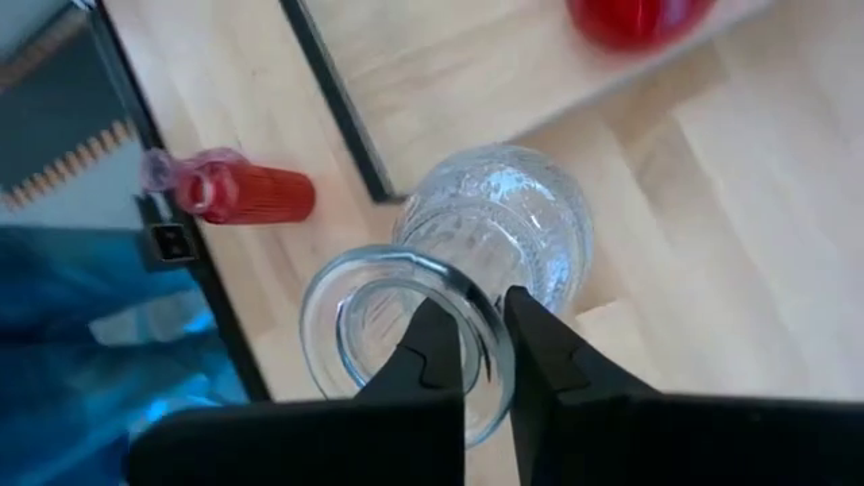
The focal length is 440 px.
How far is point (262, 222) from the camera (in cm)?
39.9
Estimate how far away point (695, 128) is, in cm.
34.8
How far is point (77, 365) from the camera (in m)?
0.691
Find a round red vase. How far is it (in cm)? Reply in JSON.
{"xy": [625, 24], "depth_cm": 20.0}
